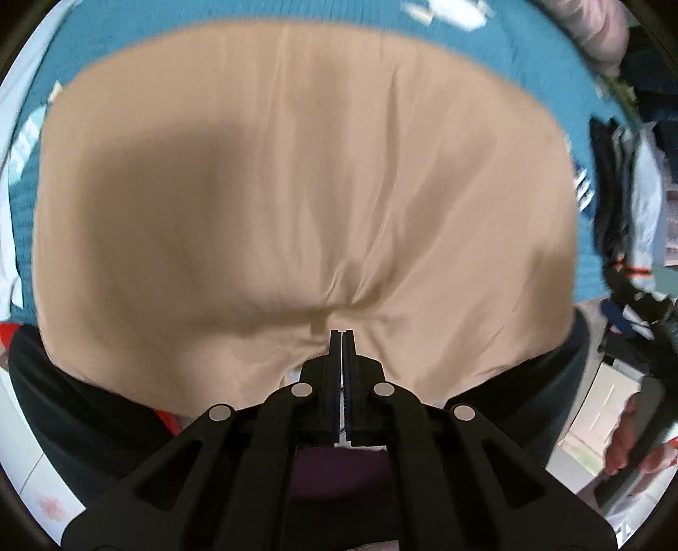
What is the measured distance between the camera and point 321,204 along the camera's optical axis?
5.45 inches

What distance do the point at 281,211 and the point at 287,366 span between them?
3.57 inches

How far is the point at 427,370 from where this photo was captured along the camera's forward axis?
0.177 meters

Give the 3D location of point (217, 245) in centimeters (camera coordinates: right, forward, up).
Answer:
(-6.7, 13.3, 1.8)

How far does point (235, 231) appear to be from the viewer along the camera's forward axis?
0.437ft

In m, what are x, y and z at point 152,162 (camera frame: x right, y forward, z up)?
(-0.112, 0.116, 0.070)

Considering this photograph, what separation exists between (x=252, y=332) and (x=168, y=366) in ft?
0.224

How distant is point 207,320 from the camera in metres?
0.140

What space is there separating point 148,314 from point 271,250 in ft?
0.299

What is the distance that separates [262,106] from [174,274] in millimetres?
110

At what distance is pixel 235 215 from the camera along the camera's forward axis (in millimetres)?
132

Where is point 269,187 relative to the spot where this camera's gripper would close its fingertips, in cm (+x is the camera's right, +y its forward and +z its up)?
(-3.7, 0.2, 8.4)

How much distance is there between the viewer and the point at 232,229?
0.133m

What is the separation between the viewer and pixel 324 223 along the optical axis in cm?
14.0

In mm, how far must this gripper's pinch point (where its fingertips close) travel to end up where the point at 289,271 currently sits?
48

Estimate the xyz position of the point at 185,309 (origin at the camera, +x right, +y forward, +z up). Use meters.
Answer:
(-0.091, 0.135, -0.019)

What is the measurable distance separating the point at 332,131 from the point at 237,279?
99 mm

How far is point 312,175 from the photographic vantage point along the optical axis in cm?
13.5

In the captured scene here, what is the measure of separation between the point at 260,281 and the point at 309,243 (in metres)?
0.034

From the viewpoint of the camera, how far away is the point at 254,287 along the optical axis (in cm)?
14.0
